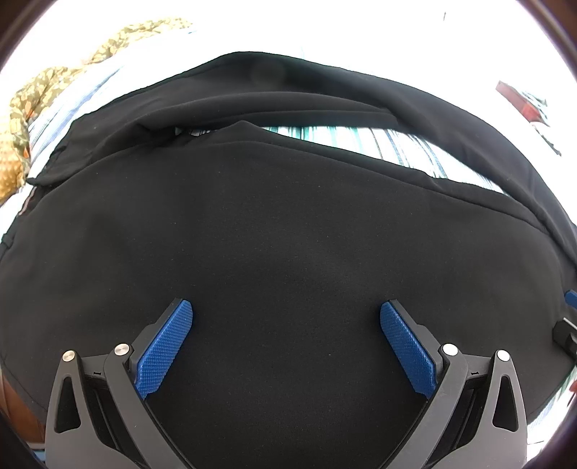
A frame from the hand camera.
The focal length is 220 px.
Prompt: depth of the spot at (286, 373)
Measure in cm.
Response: 8.7 centimeters

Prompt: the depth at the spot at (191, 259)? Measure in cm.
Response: 10.9 centimeters

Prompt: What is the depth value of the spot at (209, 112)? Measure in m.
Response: 0.153 meters

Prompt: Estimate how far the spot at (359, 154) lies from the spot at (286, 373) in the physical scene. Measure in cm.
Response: 14.4 centimeters

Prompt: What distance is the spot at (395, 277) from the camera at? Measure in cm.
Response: 10.5 centimeters

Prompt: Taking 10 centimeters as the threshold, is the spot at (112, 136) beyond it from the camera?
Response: Yes

